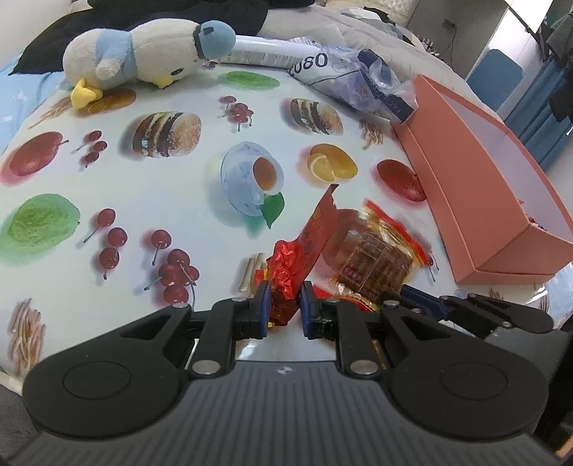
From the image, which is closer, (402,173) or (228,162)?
(228,162)

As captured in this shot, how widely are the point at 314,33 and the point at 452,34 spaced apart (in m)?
1.85

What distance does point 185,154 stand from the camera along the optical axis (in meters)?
0.28

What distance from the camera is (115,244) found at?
0.19 metres

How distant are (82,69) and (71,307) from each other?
307mm

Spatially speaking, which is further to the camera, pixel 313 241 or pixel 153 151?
pixel 153 151

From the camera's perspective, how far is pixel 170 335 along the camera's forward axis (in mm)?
72

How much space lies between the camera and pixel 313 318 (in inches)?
4.02

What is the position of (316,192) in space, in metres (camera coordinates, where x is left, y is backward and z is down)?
(-0.034, -0.292, -0.036)

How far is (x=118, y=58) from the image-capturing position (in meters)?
0.25

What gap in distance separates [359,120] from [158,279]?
39.3 cm

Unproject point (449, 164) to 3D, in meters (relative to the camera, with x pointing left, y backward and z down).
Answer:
(-0.219, -0.304, -0.081)

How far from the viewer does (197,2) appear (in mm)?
406

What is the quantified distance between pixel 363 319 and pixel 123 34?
1.387 ft

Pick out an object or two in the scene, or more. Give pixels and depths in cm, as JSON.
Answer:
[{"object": "red packet", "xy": [304, 247], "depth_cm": 15.5}]

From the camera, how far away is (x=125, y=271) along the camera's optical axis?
181 mm

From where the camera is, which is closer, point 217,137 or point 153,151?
point 153,151

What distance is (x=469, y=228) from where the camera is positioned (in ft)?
0.85
